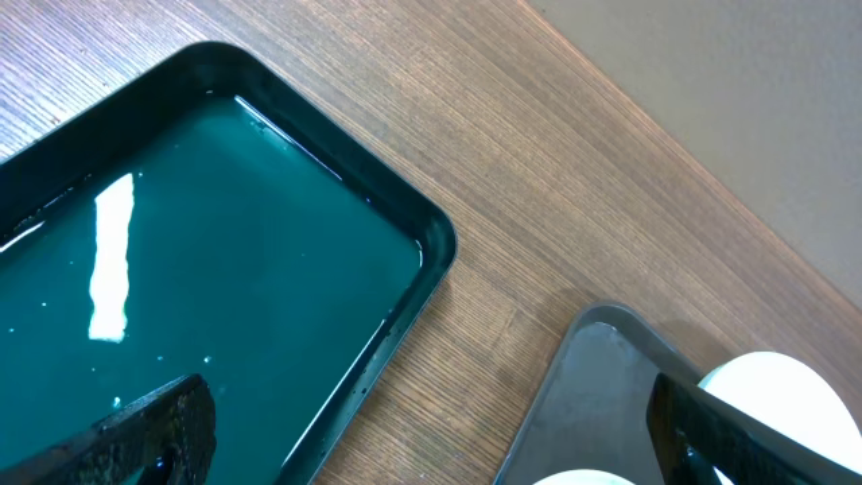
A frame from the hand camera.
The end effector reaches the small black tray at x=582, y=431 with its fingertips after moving 101mm right, 169mm down and 136mm forward.
